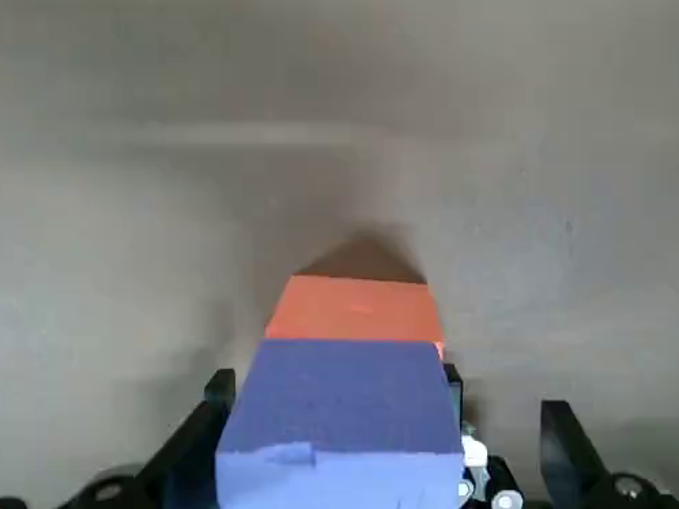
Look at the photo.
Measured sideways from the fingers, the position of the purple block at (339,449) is 8 mm left.
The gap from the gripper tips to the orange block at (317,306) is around 55 mm.
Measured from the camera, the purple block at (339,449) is 113 mm away.
